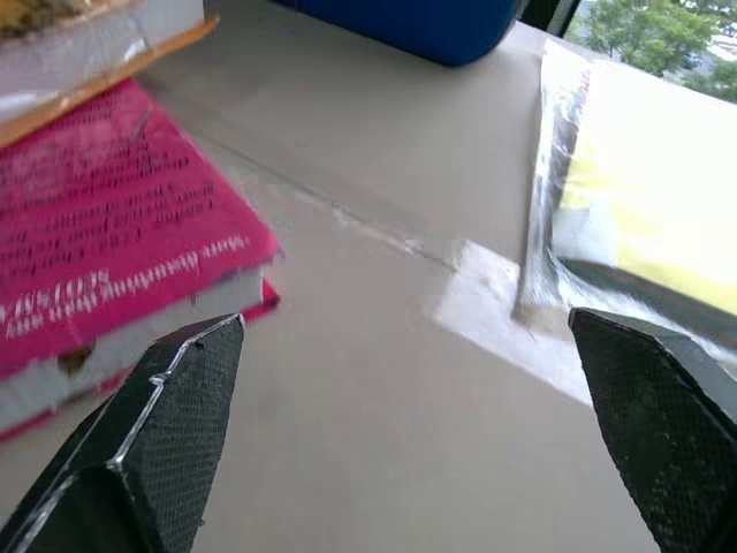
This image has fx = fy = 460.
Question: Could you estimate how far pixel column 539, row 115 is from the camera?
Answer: approx. 12.5 in

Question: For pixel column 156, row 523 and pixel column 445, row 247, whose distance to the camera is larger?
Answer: pixel column 445, row 247

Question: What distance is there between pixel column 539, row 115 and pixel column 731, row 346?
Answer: approx. 7.5 in

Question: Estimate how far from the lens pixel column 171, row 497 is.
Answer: approx. 2.6 in

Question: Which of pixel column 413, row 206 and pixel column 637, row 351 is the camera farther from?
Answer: pixel column 413, row 206

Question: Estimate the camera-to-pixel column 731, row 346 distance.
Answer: approx. 7.9 in

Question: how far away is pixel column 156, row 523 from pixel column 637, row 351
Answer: approx. 3.2 in

